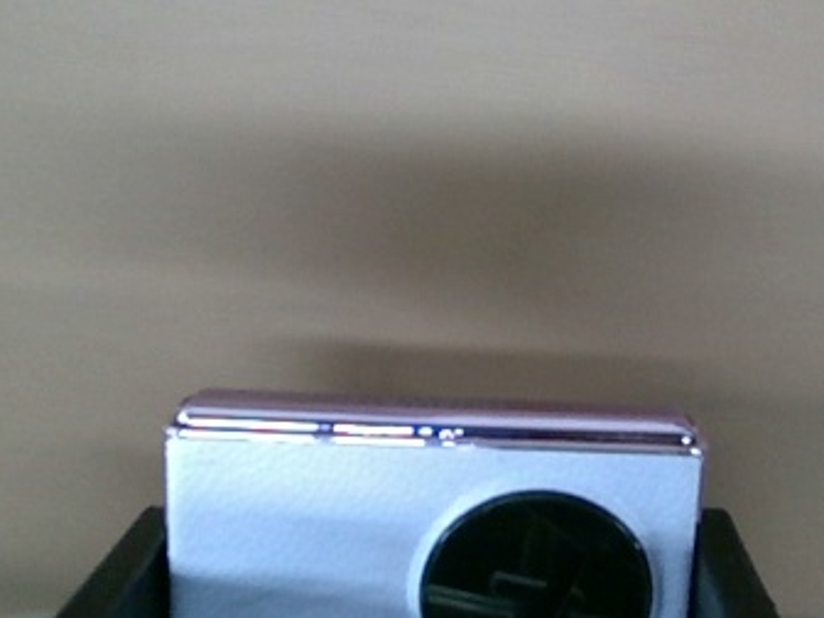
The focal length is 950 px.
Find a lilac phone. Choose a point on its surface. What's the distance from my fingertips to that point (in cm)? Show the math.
Where the fingertips would meet: pixel (436, 541), depth ~ 16.4 cm
Lilac phone: pixel (435, 567), depth ~ 12.7 cm
Ahead = object depth - fingertip depth = 12.7 - 16.4 = -3.7 cm
Right of the fingertips ~ 0.2 cm
Down from the fingertips ~ -1.1 cm
Distance = sqrt(ahead**2 + right**2 + down**2) = sqrt((-3.7)**2 + 0.2**2 + (-1.1)**2) = 3.9 cm
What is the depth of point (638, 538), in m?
0.129
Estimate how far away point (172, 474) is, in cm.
12.8
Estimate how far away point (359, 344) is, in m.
0.203
